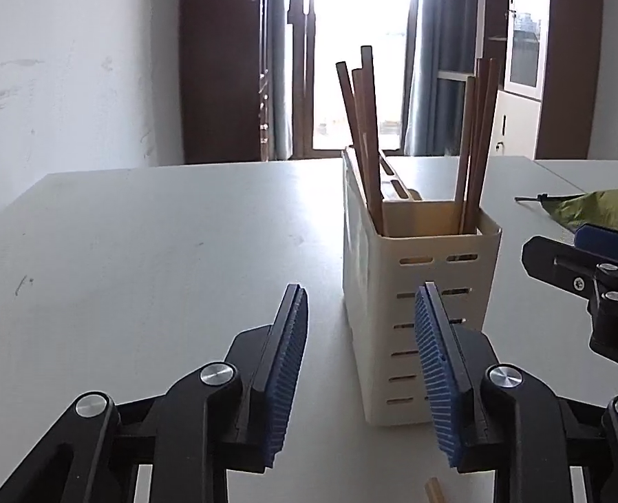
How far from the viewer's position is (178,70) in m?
2.06

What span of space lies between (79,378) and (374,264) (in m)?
0.30

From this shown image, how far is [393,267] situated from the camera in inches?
9.17

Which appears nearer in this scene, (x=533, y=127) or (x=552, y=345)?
(x=552, y=345)

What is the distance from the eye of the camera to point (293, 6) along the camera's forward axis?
290.3cm

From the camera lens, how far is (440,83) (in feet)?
9.74

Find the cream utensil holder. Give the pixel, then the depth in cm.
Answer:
(382, 314), 24.9 cm

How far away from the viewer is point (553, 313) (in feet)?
1.35

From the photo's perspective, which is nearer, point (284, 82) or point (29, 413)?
point (29, 413)

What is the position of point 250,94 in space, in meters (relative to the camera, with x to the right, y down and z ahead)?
(-0.331, -0.841, 2.182)

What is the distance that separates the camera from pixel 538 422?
6.6 cm

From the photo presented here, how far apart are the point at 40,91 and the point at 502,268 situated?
3.565 feet

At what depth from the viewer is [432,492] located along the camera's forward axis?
249 mm

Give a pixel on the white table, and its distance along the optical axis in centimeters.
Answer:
(111, 290), 47.4 centimeters

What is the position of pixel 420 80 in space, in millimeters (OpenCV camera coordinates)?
(849, -1305, 2985)

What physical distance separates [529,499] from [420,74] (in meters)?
3.32

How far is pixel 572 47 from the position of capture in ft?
6.01

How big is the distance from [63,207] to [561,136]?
8.012ft

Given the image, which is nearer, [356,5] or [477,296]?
[477,296]
